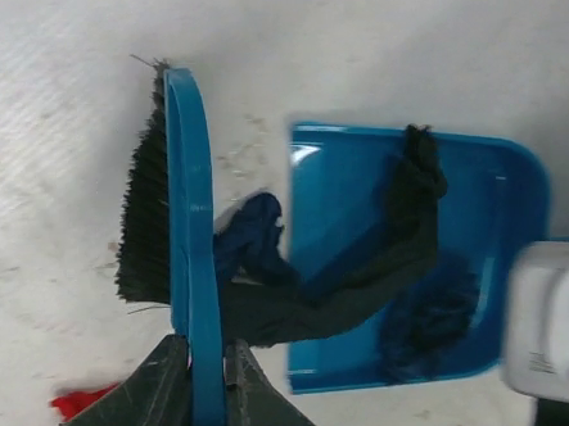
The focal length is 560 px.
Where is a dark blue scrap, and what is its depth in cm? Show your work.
Location: (429, 316)
Opposite edges: (387, 375), (468, 266)
Size in pixels = √((468 - 387)² + (375 - 266)²) = 136 px
Actual size ≈ 6.8 cm
Depth = focal length · actual size / size in pixels = 560 · 6.8 / 136 = 28.0 cm
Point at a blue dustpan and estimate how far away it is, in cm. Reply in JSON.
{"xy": [493, 207], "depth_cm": 26.8}
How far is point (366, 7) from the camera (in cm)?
22.7
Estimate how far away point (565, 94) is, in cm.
25.5
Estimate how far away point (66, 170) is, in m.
0.23
